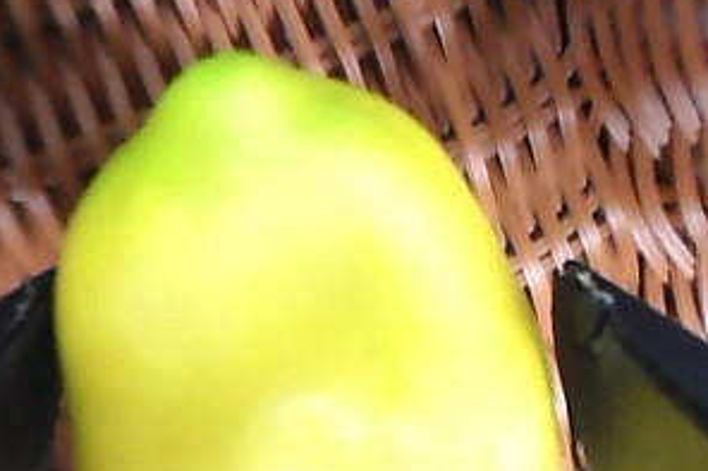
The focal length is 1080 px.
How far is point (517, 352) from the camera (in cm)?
11.5
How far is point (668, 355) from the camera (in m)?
0.10
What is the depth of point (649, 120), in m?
0.16
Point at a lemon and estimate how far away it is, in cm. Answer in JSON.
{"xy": [297, 371], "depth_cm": 10.7}
